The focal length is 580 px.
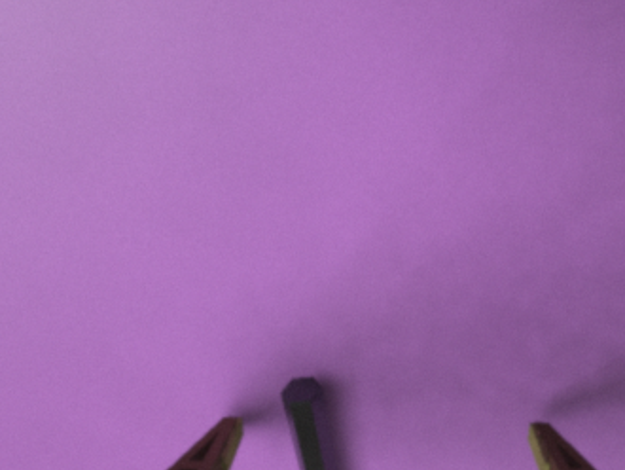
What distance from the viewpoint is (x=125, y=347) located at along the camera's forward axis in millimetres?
121

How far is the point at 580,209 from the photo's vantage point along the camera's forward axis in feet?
0.322

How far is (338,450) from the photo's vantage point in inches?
5.37

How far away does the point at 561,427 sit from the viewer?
129 mm
